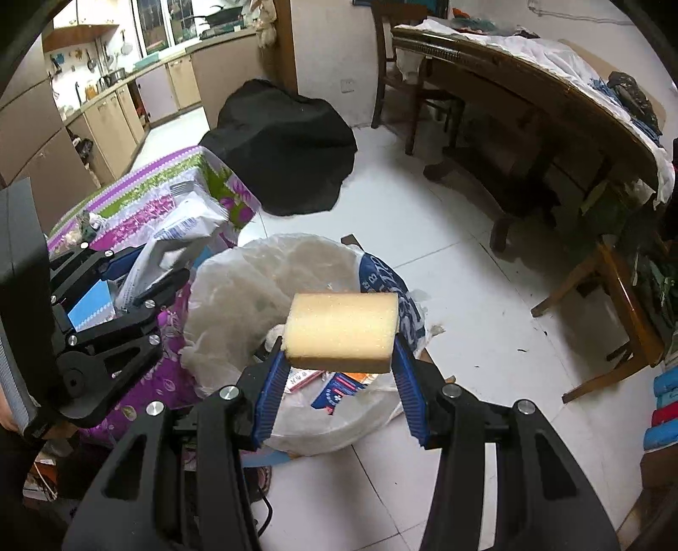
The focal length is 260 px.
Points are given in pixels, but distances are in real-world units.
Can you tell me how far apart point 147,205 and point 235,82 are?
141.0 cm

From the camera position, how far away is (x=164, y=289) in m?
0.149

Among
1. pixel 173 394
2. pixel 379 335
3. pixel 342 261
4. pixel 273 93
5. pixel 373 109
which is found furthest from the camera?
pixel 373 109

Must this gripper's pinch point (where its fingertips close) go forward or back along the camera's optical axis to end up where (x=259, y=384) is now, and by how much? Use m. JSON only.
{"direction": "back", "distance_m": 0.046}

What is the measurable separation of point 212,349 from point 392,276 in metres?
0.220

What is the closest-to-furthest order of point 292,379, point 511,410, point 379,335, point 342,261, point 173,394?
1. point 511,410
2. point 379,335
3. point 173,394
4. point 342,261
5. point 292,379

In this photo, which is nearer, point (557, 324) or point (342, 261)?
point (342, 261)

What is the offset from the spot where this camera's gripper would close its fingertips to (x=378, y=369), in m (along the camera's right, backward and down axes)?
(0.015, 0.024, 0.002)

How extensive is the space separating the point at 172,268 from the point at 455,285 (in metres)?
0.868

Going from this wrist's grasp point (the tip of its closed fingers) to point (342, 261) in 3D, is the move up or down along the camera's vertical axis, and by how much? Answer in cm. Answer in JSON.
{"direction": "up", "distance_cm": 5.8}

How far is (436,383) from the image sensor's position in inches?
3.30

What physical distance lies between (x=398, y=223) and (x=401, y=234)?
0.210ft

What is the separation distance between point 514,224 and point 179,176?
1.289m

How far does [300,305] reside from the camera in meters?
0.119

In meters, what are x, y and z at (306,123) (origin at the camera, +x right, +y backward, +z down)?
(-0.164, -1.043, -0.720)

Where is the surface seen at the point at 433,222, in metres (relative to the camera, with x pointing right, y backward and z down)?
(0.385, -1.018, -0.236)

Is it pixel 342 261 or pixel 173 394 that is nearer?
pixel 173 394

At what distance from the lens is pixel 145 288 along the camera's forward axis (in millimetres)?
148

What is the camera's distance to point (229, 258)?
295mm

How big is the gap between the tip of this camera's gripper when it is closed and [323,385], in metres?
0.248

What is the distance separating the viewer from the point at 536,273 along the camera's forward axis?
867 millimetres

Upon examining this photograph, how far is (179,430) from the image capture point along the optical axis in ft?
0.195

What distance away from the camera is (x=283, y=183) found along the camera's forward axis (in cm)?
104.9

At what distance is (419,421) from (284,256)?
0.280 meters

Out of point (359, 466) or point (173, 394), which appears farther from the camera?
point (359, 466)

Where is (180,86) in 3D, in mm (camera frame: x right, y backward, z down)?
(-1798, -1854, -2146)

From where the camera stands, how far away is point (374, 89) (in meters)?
1.337
